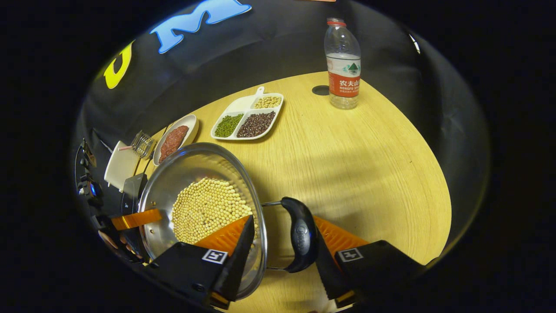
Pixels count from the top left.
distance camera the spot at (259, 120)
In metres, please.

0.27 metres

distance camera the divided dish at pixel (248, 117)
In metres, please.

0.30 metres

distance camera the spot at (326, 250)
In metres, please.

0.08 metres

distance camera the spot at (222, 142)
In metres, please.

0.29 metres

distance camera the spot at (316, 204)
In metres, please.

0.17 metres

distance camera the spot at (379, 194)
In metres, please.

0.15 metres

